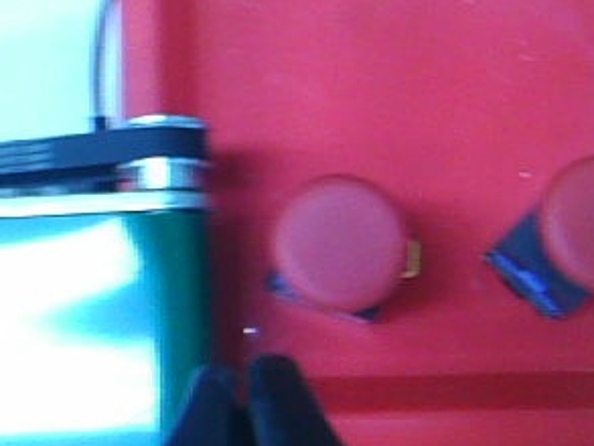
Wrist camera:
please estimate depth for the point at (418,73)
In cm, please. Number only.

36.3

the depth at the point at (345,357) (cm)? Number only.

34.6

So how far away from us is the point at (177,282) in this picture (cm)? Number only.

28.3

